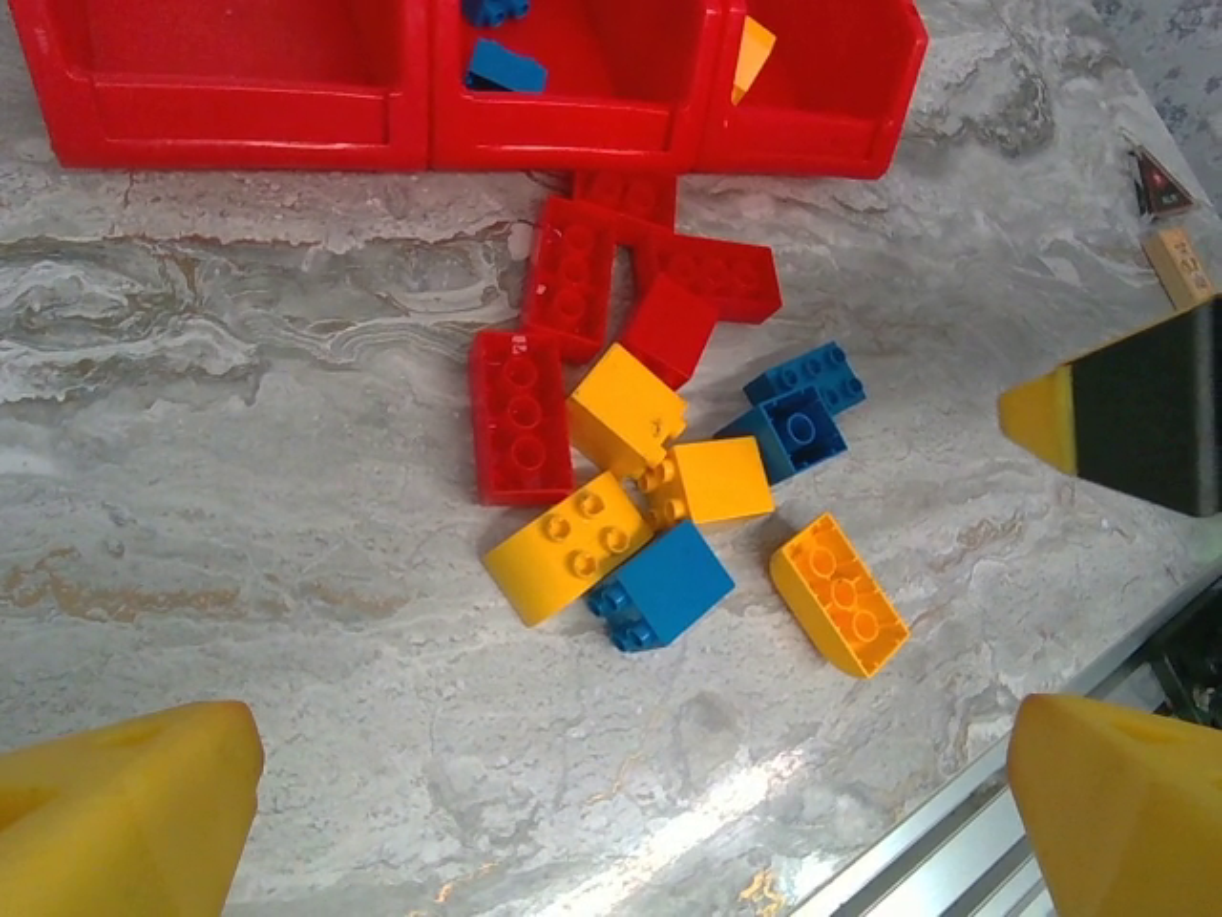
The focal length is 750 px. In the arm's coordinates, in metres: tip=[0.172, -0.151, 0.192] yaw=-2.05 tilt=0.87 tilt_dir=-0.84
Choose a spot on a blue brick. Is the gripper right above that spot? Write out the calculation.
Blue brick: pixel (673, 583)
Going straight down, the gripper lands at: (421, 737)
Error right in the image ≈ 0.081 m
Error up in the image ≈ 0.052 m
Image right, in the arm's axes = (cos(yaw), sin(yaw)) = (cos(-2.05), sin(-2.05)) = (-0.461, -0.887)
Image up, in the arm's axes = (-sin(yaw), cos(yaw)) = (0.887, -0.461)
Move = error right × image right + error up × image up = 0.081 × (-0.461, -0.887) + 0.052 × (0.887, -0.461) = (0.009, -0.096) m
New position = tip + move = (0.172, -0.151) + (0.009, -0.096) = (0.181, -0.247) m
Distance to move = √(0.009² + (-0.096)²) = 0.096 m
Lined up (within 0.02 m)? 0.096 ≥ 0.02, so no
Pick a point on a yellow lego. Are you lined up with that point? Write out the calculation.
Yellow lego: pixel (833, 597)
Going straight down, the gripper lands at: (421, 737)
Error right in the image ≈ 0.160 m
Error up in the image ≈ 0.054 m
Image right, in the arm's axes = (cos(yaw), sin(yaw)) = (cos(-2.05), sin(-2.05)) = (-0.461, -0.887)
Image up, in the arm's axes = (-sin(yaw), cos(yaw)) = (0.887, -0.461)
Move = error right × image right + error up × image up = 0.160 × (-0.461, -0.887) + 0.054 × (0.887, -0.461) = (-0.026, -0.167) m
New position = tip + move = (0.172, -0.151) + (-0.026, -0.167) = (0.146, -0.318) m
Distance to move = √((-0.026)² + (-0.167)²) = 0.169 m
Lined up (within 0.02 m)? 0.169 ≥ 0.02, so no
